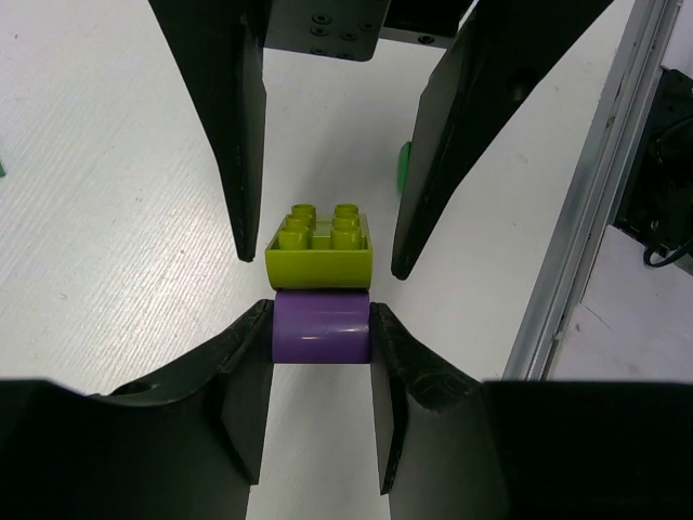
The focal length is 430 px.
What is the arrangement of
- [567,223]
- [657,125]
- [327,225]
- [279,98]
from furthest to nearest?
[657,125] > [567,223] > [279,98] > [327,225]

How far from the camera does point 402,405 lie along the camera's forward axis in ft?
0.241

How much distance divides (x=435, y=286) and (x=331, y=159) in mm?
144

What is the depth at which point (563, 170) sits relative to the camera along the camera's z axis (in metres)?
0.423

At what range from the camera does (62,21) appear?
34.0cm

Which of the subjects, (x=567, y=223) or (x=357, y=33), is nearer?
(x=357, y=33)

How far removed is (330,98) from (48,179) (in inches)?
9.37

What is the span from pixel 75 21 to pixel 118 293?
0.226m

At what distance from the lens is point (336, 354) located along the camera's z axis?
138mm

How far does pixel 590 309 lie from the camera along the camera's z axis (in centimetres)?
40.2

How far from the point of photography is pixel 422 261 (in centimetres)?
37.6

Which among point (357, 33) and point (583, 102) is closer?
point (357, 33)

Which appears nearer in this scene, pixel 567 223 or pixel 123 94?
pixel 123 94

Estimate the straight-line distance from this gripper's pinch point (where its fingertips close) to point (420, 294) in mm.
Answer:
235

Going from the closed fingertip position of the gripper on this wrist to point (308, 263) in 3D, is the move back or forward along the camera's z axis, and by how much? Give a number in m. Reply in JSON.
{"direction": "back", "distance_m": 0.019}

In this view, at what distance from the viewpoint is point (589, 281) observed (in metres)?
0.407

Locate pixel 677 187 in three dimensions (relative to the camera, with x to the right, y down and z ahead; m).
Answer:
(0.353, -0.079, 0.438)

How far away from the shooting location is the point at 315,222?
15.6cm

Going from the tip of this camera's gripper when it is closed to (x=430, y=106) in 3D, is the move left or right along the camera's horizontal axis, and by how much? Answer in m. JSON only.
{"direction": "right", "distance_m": 0.035}

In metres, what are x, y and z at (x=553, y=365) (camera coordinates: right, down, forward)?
(0.197, 0.093, 0.386)

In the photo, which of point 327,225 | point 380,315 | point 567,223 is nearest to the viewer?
point 380,315

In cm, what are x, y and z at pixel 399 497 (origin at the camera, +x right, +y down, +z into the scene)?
(1.1, 4.2, 7.6)

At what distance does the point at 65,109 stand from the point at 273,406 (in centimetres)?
28.4

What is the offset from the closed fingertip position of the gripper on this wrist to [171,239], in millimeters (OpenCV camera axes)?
(-126, -36, 184)

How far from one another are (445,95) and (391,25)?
46mm

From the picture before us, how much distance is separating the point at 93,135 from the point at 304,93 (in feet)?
0.578

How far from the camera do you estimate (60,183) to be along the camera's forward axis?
0.322 metres
